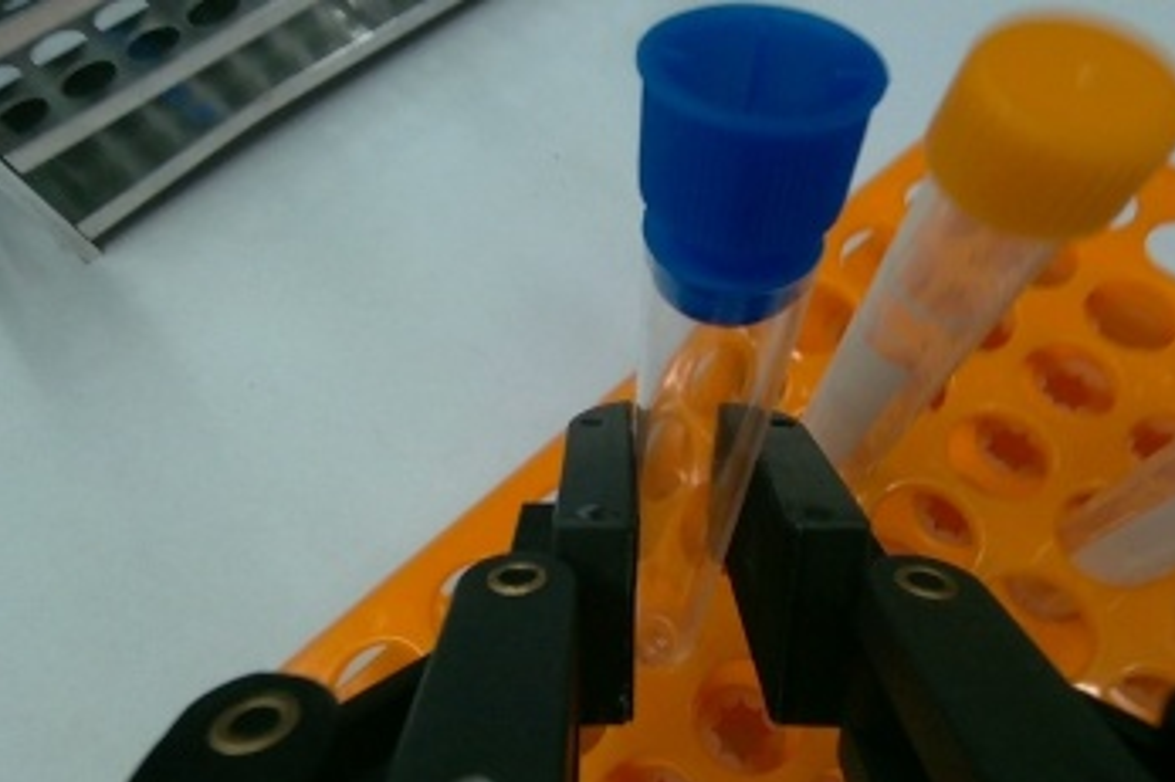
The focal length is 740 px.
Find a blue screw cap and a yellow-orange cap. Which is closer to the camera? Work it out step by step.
Blue screw cap: at (746, 238), depth ≈ 4.4 cm
Yellow-orange cap: at (1024, 204), depth ≈ 6.8 cm
Depths: 4.4 < 6.8
Answer: blue screw cap
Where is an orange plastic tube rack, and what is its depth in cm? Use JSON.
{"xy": [1058, 391], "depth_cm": 14.6}
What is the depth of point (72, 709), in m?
0.181
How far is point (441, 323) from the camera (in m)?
0.227
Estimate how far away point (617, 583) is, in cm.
7.4
